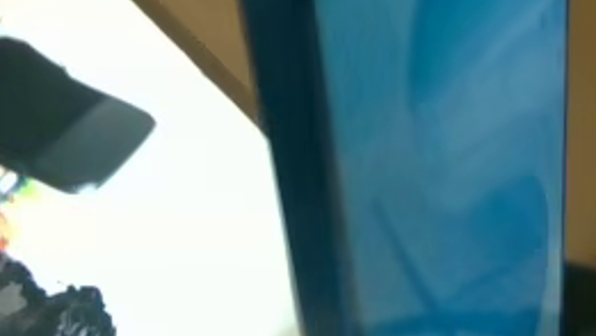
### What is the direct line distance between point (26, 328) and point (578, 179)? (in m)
about 0.987 meters

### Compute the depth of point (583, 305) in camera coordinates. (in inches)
about 8.8 inches

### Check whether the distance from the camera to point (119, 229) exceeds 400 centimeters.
no

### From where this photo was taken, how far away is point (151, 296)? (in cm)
about 287.3 centimeters

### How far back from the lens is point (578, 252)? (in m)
about 1.038 meters

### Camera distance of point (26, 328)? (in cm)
about 9.0 centimeters

